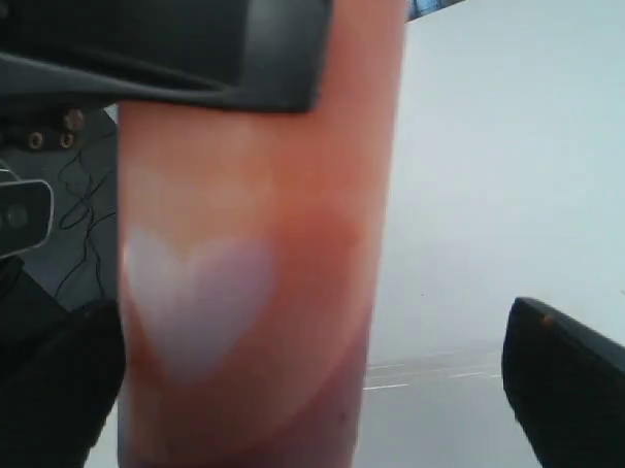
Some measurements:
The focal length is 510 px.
**Question:** distance camera the spot at pixel (230,275)
[mm]
**Answer:** 95

**Question:** In terms of distance to the camera, which is greater: the spot at pixel (171,221) or the spot at pixel (562,44)?
**Answer:** spot at pixel (562,44)

**Question:** please estimate depth for the spot at pixel (454,467)
[mm]
**Answer:** 296

